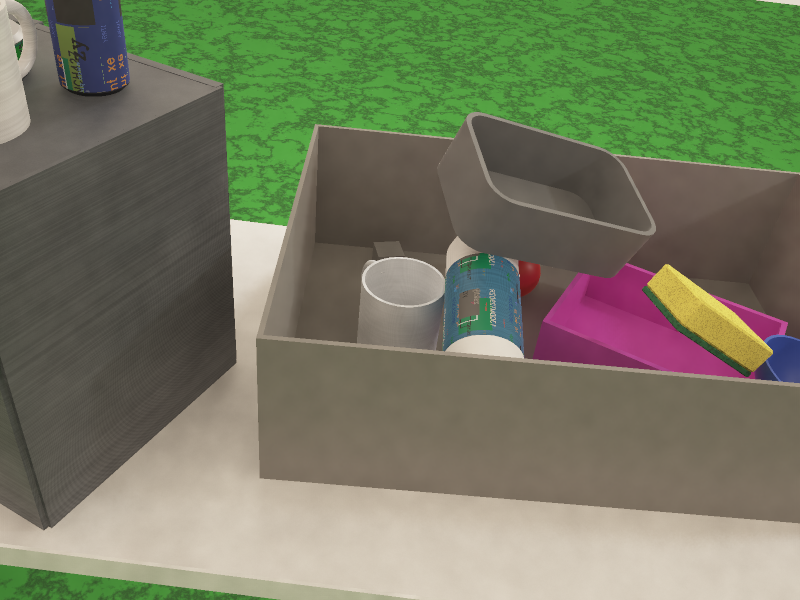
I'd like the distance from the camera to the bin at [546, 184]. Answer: About 87.8 cm
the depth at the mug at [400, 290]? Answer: About 85.1 cm
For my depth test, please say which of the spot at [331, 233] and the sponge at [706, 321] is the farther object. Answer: The spot at [331, 233]
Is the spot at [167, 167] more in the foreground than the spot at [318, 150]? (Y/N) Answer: Y
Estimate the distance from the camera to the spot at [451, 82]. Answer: About 326.6 cm
